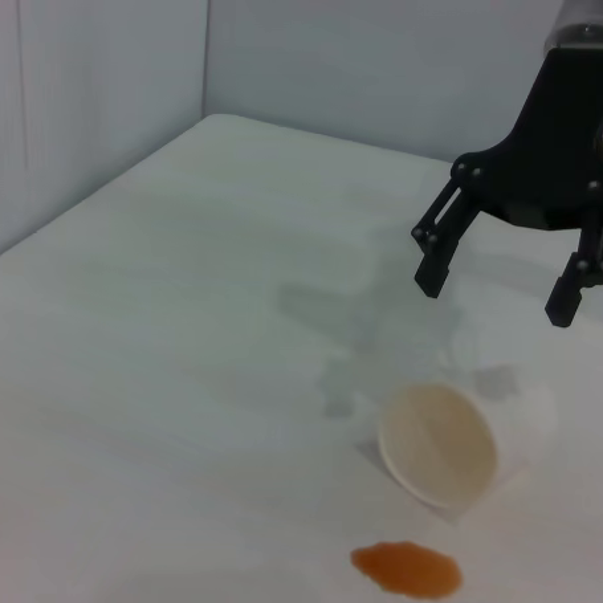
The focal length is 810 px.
How far does the cup at pixel 440,444 lie from the point of view of this shot in m? Format: JSON
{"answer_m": 0.450}
Measure the cup at pixel 440,444 to the stain at pixel 408,569, straight line. (Unit: m) Format: JSON
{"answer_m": 0.079}
How far does the camera sit from the stain at pixel 408,569 in m? Format: JSON
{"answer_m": 0.399}
Roughly how long would you say the stain at pixel 408,569 is in m? Format: JSON
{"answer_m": 0.054}
